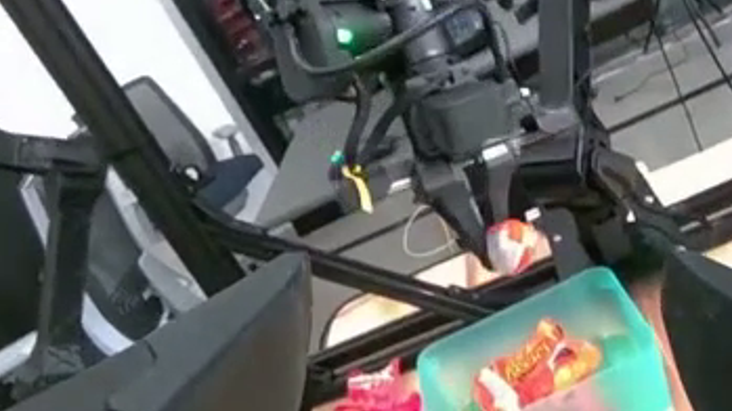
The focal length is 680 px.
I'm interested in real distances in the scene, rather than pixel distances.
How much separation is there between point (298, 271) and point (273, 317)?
1.3 cm

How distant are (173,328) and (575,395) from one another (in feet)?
1.50

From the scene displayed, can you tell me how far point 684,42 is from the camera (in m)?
3.30

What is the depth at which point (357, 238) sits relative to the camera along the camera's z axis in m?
3.35

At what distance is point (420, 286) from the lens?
2.228 ft

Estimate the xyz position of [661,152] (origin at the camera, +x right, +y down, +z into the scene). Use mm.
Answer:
(1146, -206, 2526)

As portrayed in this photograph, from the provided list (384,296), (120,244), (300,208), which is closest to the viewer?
(384,296)

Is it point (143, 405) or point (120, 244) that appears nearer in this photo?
point (143, 405)

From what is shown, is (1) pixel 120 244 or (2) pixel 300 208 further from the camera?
(1) pixel 120 244

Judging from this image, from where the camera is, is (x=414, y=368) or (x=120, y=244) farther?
(x=120, y=244)

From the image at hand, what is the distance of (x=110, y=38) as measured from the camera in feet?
10.99

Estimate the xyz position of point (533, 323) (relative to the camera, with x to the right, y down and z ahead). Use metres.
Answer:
(0.150, 0.104, 0.598)

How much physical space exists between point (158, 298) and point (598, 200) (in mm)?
1564

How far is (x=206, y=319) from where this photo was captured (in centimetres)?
8.3

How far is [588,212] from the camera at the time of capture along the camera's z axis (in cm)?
61.7

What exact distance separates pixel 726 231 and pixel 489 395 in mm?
274

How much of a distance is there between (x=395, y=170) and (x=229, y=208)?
2820 millimetres

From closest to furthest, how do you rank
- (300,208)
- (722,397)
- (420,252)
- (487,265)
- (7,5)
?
(722,397) → (487,265) → (7,5) → (300,208) → (420,252)

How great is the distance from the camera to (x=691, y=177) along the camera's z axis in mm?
748

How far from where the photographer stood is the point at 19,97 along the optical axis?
243.4cm

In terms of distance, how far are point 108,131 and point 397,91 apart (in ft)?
0.94

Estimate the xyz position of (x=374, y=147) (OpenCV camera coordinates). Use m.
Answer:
(0.007, -0.041, 0.484)

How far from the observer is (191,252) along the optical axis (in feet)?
2.19
